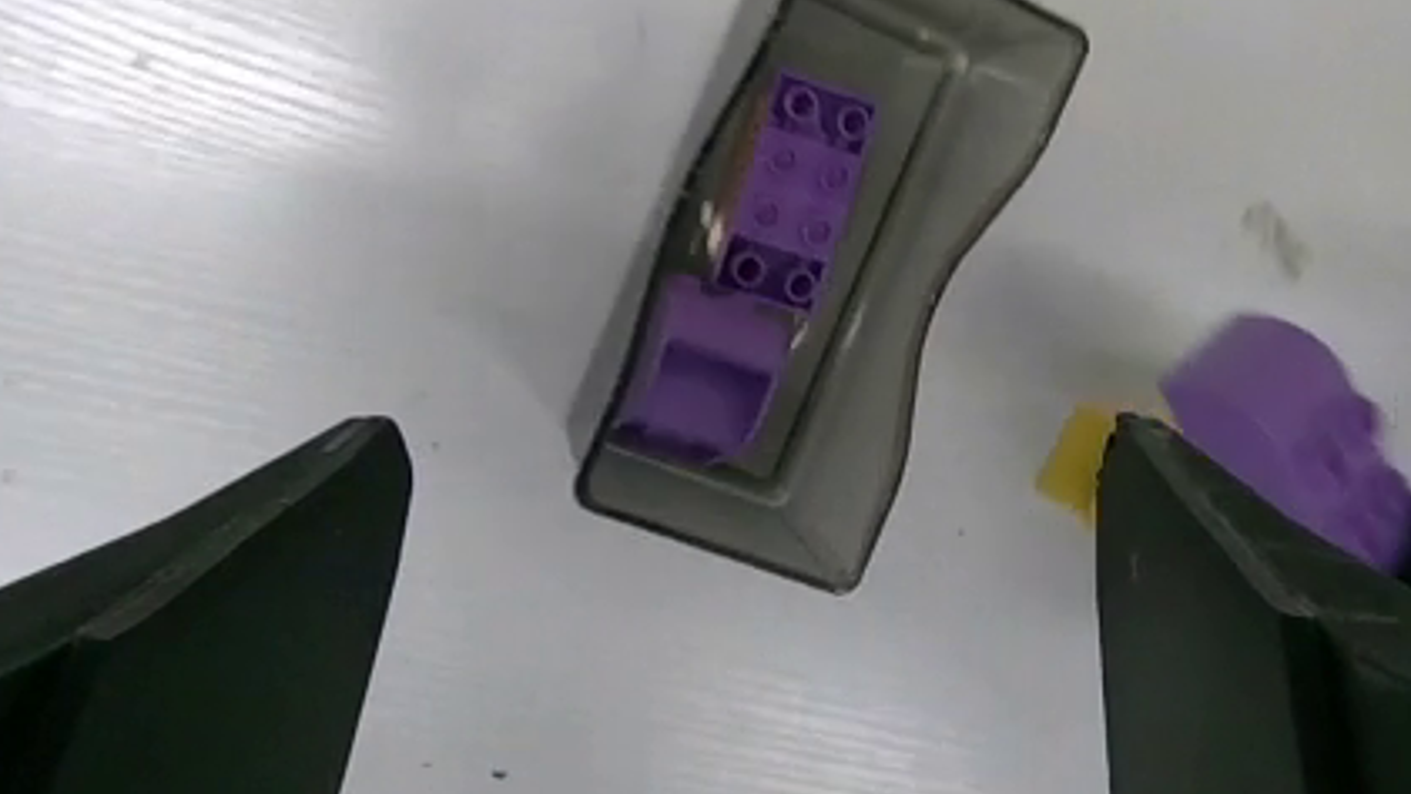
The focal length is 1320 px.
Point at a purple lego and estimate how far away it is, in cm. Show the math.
Location: (712, 346)
Endpoints: (642, 354), (769, 397)
Span in pixels = √((769 - 642)² + (397 - 354)²) = 134 px
Actual span ≈ 3.6 cm
Distance = focal length × actual span / span in pixels = 1320 × 3.6 / 134 = 35.5 cm
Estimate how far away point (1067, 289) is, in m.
0.417
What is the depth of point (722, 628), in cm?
40.6
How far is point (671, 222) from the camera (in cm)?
38.3
